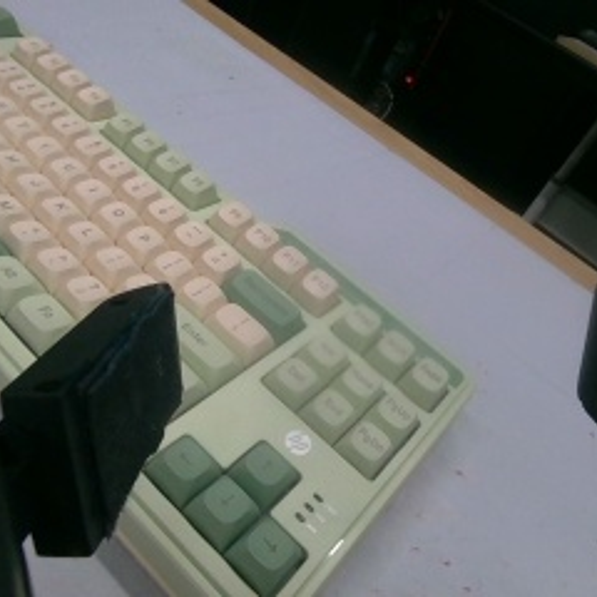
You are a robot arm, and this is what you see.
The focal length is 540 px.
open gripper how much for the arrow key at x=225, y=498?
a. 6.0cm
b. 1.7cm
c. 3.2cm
b.
